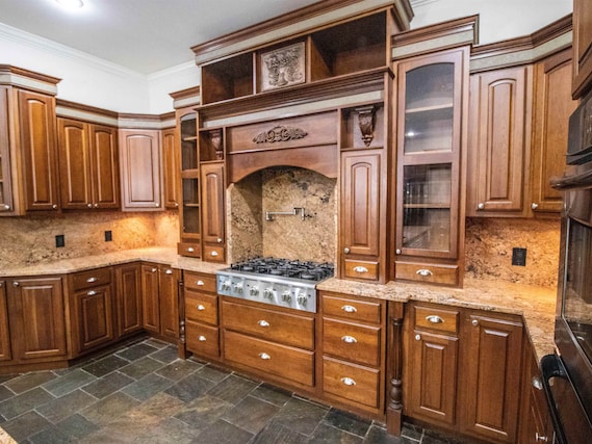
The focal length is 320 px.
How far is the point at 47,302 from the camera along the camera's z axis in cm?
287

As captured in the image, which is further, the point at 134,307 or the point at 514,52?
the point at 134,307

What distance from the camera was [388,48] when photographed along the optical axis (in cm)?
224

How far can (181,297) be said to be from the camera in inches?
123

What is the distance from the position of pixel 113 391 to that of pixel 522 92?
12.3ft

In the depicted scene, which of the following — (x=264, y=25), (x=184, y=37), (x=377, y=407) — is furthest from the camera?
(x=184, y=37)

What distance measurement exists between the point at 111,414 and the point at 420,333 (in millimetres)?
2323

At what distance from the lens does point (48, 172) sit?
2.99m

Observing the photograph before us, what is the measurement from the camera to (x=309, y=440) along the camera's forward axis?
6.86 ft

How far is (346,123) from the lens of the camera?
2.49 metres

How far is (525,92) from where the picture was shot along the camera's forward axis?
2031 mm

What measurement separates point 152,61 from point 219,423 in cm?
385

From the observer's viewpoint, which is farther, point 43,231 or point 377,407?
point 43,231

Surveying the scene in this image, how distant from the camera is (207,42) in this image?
2.91 meters

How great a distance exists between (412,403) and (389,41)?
2512mm

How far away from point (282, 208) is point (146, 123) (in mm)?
1989

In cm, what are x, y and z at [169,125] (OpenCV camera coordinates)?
(-150, -114, 369)

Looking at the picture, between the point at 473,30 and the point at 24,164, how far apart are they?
3758 mm

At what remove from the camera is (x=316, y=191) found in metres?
3.05

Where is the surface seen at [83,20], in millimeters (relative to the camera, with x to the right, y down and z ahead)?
(-1941, -1842, 2848)

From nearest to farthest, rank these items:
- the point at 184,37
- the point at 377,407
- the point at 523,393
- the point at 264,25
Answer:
the point at 523,393 < the point at 377,407 < the point at 264,25 < the point at 184,37

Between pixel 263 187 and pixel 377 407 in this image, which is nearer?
pixel 377 407

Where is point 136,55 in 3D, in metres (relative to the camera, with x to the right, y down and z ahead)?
(-1.82, -1.90, 3.58)
